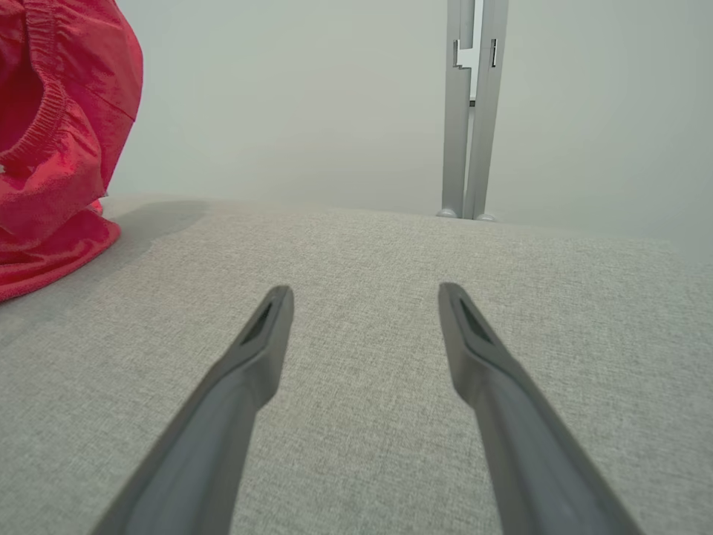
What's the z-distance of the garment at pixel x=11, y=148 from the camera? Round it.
about 10 inches
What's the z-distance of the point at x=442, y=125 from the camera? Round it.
about 23 inches
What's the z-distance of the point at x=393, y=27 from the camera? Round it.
about 22 inches
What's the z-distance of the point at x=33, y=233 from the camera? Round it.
about 11 inches
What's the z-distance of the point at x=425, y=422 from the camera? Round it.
about 7 inches
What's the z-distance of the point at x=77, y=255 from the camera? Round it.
about 13 inches
